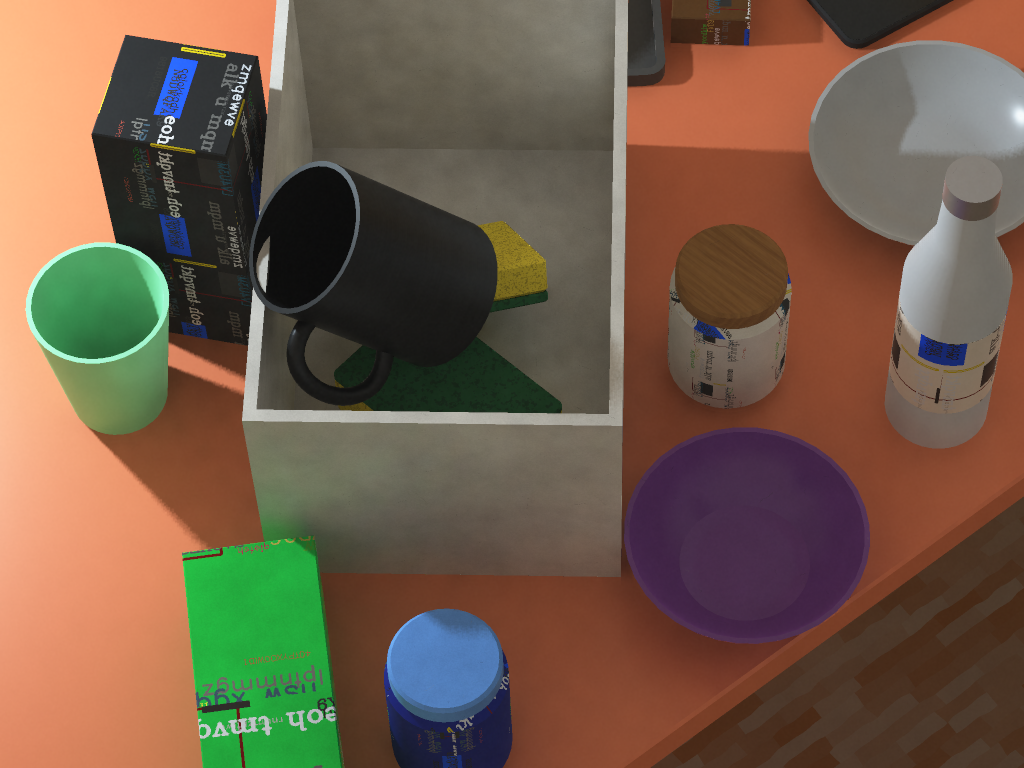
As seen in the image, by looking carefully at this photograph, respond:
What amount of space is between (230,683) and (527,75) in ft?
1.391

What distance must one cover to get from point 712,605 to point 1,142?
540 mm

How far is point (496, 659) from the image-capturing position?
68.36 inches

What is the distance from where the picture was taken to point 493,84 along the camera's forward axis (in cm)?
197.1

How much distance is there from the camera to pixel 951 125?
202.8 centimetres

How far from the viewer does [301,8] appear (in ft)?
6.274

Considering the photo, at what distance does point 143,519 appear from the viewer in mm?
1904

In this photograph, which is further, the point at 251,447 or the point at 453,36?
the point at 453,36

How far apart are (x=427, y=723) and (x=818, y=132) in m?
0.480

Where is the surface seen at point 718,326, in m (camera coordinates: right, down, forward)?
(0.116, -0.032, 1.856)

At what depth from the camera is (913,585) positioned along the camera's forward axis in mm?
2685

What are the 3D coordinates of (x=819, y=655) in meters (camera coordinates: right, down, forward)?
(0.247, 0.218, 2.655)

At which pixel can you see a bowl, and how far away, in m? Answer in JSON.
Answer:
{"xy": [747, 535], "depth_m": 1.884}

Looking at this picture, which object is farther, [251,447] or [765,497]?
[765,497]

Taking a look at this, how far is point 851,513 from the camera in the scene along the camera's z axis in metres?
1.859

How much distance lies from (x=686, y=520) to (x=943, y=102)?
335mm

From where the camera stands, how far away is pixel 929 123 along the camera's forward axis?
6.658 ft
